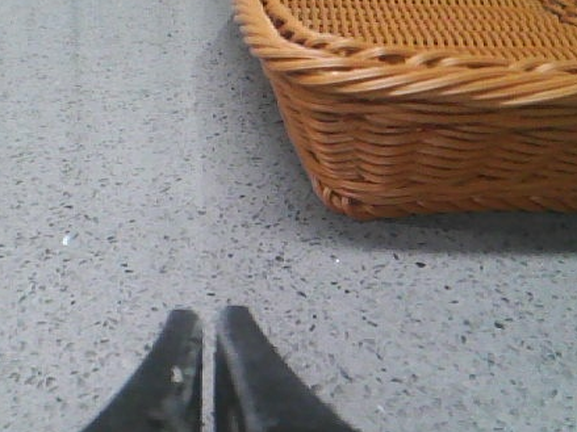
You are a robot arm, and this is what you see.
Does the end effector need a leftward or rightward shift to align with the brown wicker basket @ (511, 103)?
right
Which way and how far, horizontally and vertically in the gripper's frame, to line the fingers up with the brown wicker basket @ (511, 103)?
right: 7.7 centimetres, then up: 3.7 centimetres
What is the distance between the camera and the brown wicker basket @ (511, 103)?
about 16.3 centimetres
